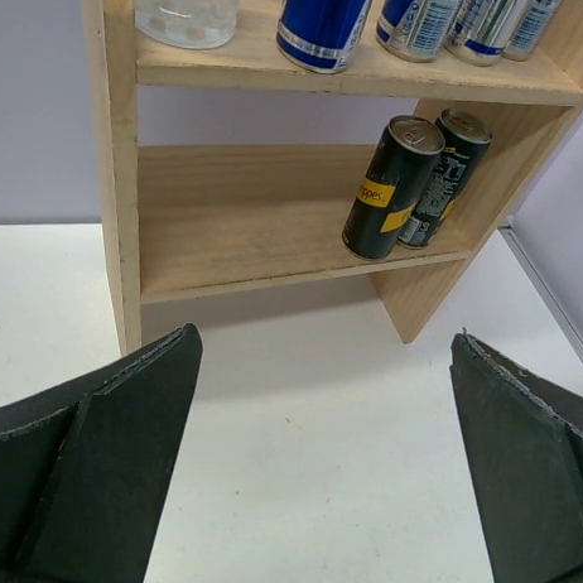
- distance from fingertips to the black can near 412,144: 30.9 centimeters.
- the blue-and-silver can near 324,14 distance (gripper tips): 22.4 centimeters.
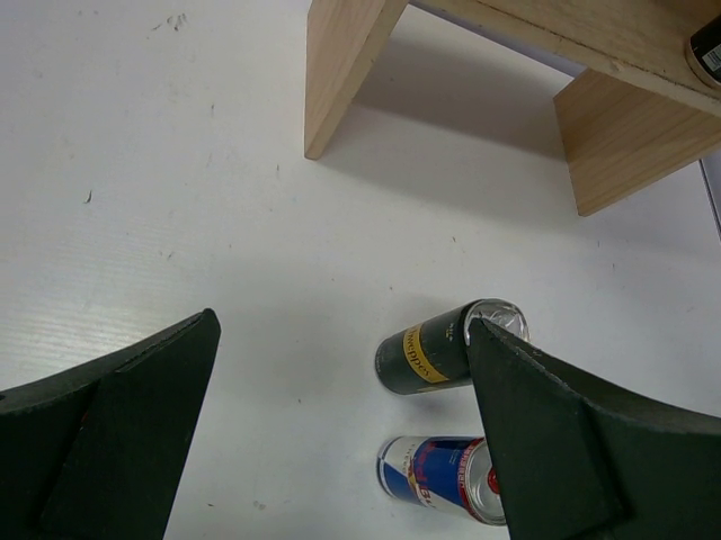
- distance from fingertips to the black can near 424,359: 19.2 centimeters.
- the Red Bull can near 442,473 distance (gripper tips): 19.2 centimeters.
